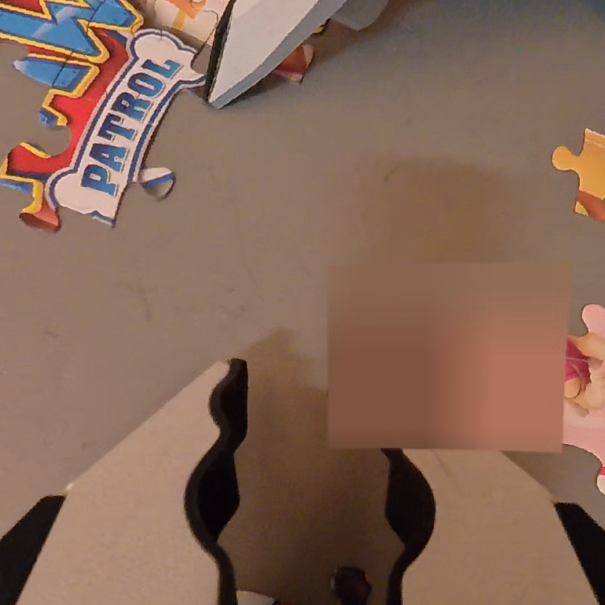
Operator: Calculate the distance from the spot at pixel [30, 555] to the spot at pixel [42, 170]. I need it in m.
Robot: 0.135 m
Operator: Calculate the distance from the spot at pixel [398, 116] to the spot at pixel [20, 583]. I need it in m.
Robot: 0.196 m
Operator: Calculate the distance from the spot at pixel [80, 592] to the spot at pixel [159, 274]. I need it in m.
Robot: 0.116 m
Operator: Let me know whether the spot at pixel [20, 583] is farther from the camera than 0.1 m. True or false?
Robot: false
Operator: Give the depth of the spot at pixel [213, 342] relative to the camera. I need it in m.
Robot: 0.174 m
